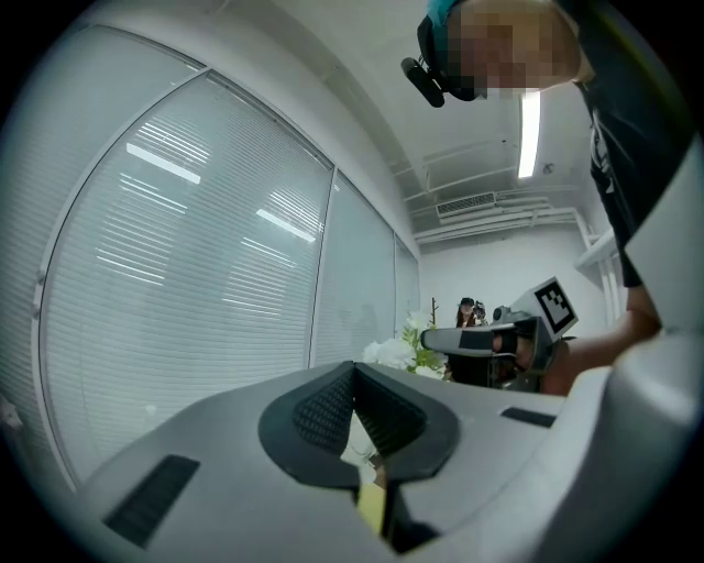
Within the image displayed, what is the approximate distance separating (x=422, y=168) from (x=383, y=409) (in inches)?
110.54

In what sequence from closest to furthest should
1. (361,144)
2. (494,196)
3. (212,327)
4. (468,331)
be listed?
(468,331) → (212,327) → (361,144) → (494,196)

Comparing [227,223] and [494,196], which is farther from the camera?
[494,196]

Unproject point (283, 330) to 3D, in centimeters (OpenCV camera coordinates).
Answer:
(-31.4, 23.0, 72.2)

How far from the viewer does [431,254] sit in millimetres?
2842

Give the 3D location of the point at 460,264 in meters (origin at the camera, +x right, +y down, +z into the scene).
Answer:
(1.864, -0.285, 2.522)

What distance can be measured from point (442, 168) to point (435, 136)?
552 millimetres

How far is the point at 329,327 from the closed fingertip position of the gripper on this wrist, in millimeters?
858

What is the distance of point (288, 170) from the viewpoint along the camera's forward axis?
0.825m

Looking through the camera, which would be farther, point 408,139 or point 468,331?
point 408,139

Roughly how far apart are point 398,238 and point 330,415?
7.272 feet

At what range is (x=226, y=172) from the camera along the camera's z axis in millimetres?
543

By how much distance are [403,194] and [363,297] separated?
2.256 meters

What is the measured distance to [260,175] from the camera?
2.233 feet

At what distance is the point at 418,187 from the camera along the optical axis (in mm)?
2472

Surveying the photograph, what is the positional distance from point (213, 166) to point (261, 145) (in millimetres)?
321

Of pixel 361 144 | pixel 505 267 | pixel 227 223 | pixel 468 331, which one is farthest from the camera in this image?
pixel 505 267

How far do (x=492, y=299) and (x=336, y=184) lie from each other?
2672 mm

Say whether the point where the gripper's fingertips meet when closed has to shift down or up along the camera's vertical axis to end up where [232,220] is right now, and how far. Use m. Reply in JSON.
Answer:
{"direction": "up", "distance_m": 0.305}

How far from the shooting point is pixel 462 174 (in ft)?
6.663

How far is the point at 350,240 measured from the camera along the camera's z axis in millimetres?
1211

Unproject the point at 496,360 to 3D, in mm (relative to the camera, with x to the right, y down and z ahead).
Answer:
(154, 84, 132)

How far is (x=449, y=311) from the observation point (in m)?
2.385

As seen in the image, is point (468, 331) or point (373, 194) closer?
point (468, 331)

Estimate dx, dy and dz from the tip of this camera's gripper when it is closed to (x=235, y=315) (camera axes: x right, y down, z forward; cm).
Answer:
(-45.6, 7.9, 45.5)

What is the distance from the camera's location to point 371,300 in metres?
1.342

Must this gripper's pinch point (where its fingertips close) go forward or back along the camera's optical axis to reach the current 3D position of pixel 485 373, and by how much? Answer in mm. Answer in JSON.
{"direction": "forward", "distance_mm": 30}
